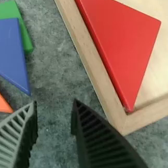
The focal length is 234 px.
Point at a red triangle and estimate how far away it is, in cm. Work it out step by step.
Pixel: (117, 40)
Endpoints: (97, 49), (160, 21)
Size in pixels = sqrt((160 - 97)^2 + (49 - 21)^2) = 69 px
Real size ≈ 4.6 cm
Distance = focal length * real size / size in pixels = 234 * 4.6 / 69 = 15.6 cm
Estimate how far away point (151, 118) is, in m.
0.142
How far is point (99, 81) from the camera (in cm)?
14.6
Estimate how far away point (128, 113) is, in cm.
14.5
